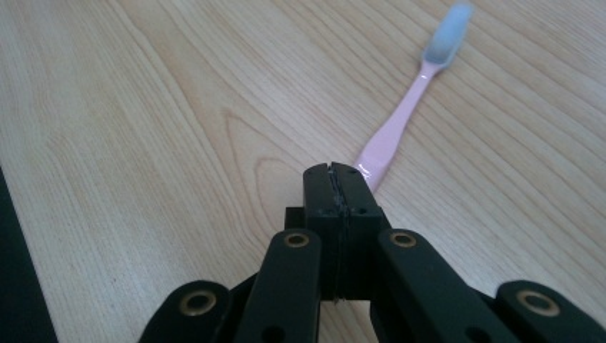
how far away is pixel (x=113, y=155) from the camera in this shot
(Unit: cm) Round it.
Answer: Its depth is about 14 cm.
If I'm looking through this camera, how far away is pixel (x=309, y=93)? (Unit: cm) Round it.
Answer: Around 14 cm.
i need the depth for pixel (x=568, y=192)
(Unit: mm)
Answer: Depth: 116 mm.
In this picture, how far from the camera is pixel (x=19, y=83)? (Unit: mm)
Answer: Approximately 165 mm.
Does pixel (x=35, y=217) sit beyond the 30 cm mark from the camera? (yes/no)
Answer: no
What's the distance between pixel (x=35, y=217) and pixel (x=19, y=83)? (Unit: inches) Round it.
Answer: The distance is about 3 in.
